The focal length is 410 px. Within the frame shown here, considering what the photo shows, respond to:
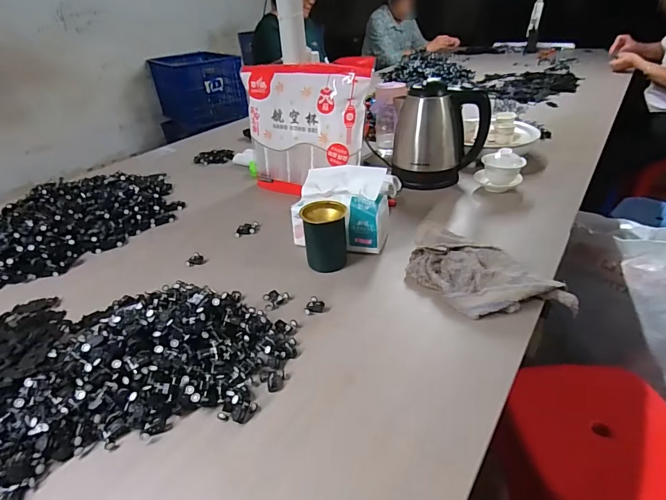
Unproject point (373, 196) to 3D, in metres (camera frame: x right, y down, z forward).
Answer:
(0.070, -0.093, 0.704)

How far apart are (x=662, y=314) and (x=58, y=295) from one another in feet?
3.730

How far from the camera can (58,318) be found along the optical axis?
24.48 inches

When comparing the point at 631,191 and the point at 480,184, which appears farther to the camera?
the point at 631,191

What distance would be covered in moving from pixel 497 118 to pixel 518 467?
2.749ft

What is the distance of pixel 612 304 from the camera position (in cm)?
88.6

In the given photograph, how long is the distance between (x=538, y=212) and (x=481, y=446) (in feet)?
1.825

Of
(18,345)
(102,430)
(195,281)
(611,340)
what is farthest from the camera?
(611,340)

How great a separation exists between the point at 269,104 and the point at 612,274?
0.842 m

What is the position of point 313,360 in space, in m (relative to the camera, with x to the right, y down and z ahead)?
(-0.025, 0.142, 0.523)

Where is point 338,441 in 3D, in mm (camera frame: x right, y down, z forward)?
(6, 202, 428)

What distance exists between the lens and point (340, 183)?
746 mm

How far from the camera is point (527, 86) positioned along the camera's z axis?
64.73 inches

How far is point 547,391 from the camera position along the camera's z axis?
2.556ft

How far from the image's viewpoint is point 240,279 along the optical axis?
686mm

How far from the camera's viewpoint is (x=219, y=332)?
1.758 ft

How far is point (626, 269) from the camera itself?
87.8 cm

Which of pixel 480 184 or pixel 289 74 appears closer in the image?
pixel 289 74

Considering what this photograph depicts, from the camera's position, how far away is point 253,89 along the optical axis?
0.895m

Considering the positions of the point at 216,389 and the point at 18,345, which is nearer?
the point at 216,389

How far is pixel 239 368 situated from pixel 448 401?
0.822 ft

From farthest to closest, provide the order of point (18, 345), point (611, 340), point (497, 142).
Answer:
point (497, 142) → point (611, 340) → point (18, 345)

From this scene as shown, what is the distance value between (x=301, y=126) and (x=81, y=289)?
0.517 m
